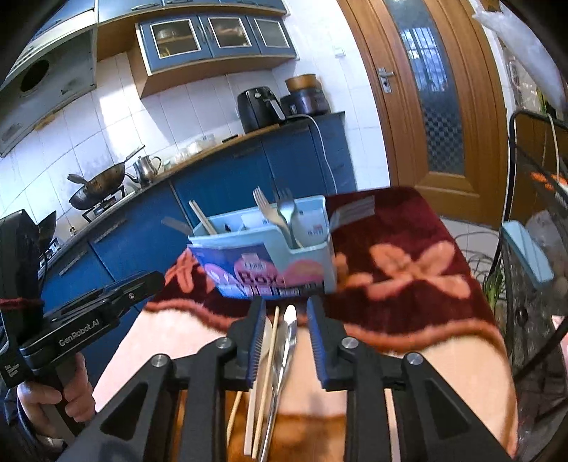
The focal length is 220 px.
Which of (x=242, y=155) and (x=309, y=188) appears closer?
(x=242, y=155)

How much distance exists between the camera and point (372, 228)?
36.9cm

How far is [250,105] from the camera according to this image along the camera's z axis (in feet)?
3.513

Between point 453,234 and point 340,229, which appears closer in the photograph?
point 340,229

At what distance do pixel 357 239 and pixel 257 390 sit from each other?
0.919 feet

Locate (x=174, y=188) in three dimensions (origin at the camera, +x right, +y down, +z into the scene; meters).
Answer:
(-0.409, -0.217, 0.719)

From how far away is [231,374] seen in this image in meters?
0.068

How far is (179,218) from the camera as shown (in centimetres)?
75.6

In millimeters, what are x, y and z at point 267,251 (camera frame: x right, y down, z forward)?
(-19, 5, 238)

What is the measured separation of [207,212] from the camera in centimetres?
83.4

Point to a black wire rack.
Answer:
[512,172]

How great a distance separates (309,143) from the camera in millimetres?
1160

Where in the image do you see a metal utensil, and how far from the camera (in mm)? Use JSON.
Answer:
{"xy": [285, 359], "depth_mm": 214}

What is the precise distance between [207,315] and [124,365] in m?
0.193

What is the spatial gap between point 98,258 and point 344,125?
1.633m

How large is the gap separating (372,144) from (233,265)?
1.444m

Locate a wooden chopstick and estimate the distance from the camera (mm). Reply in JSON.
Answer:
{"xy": [202, 216], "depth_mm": 322}

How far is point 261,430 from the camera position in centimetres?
15.2

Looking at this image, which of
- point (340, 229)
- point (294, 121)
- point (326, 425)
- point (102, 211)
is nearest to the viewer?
point (326, 425)

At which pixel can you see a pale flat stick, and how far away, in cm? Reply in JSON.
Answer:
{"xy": [250, 416], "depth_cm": 16.4}

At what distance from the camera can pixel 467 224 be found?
3.534 ft
